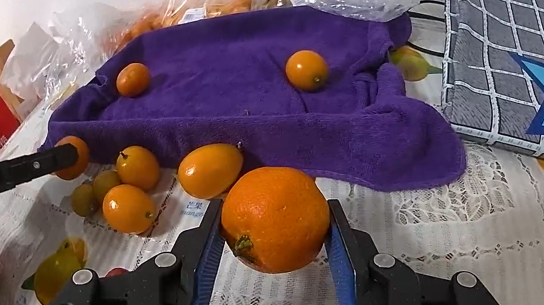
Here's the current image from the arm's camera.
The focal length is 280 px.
If a depth cutoff kept only the closer of the smaller oval fruit at (x=209, y=169) and the big orange at (x=275, y=216), would the smaller oval fruit at (x=209, y=169) be kept?

no

To focus on the big orange at (x=275, y=216) instead of the smaller oval fruit at (x=209, y=169), should a photographer set the lens farther or nearer?

nearer

